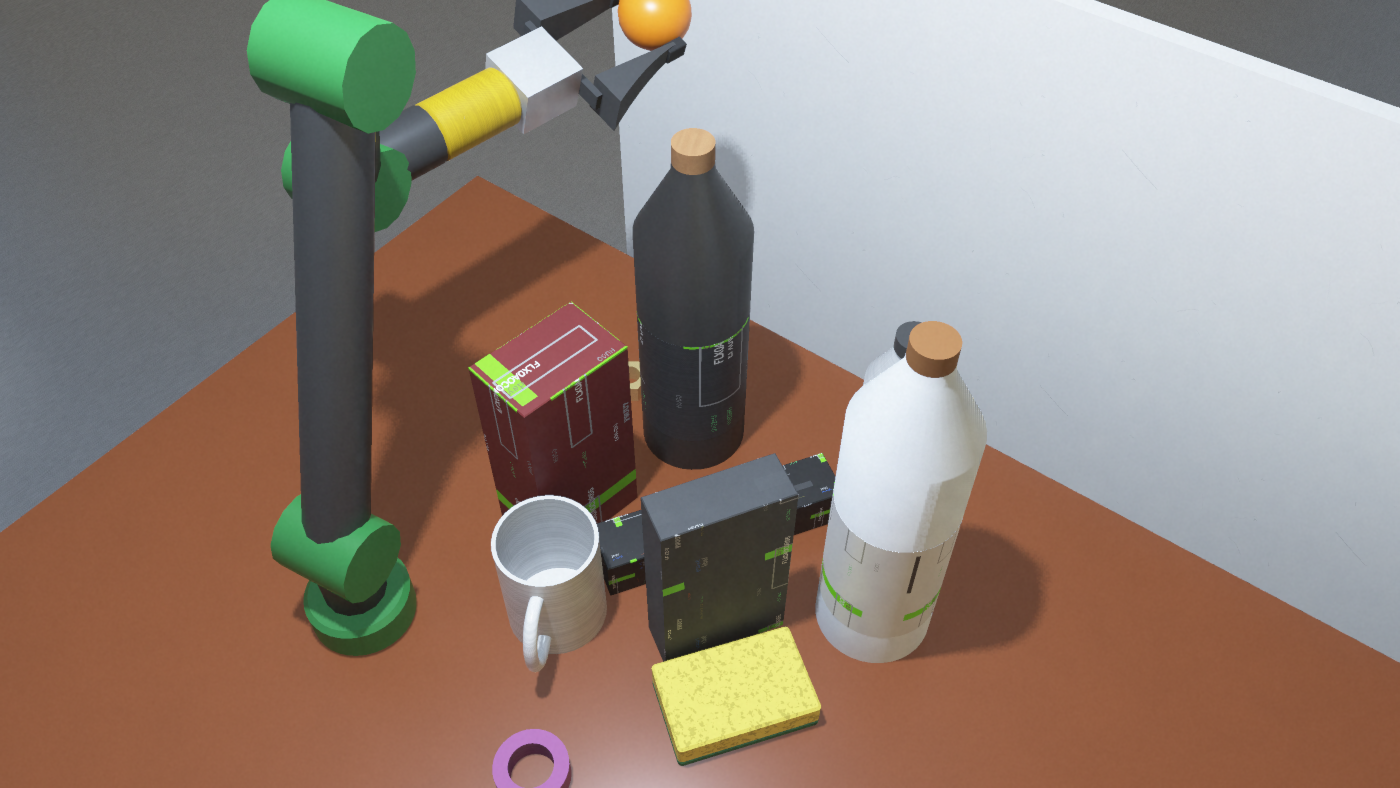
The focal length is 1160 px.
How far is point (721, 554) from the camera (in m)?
0.777
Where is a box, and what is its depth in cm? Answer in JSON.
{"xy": [718, 556], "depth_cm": 77.7}
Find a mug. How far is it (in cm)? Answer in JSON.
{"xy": [550, 555], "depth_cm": 90.5}
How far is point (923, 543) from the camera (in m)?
0.747
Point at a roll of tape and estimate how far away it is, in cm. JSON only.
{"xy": [527, 747], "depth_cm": 81.6}
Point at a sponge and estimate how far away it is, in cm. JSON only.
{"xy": [735, 695], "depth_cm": 82.6}
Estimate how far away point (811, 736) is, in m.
0.835
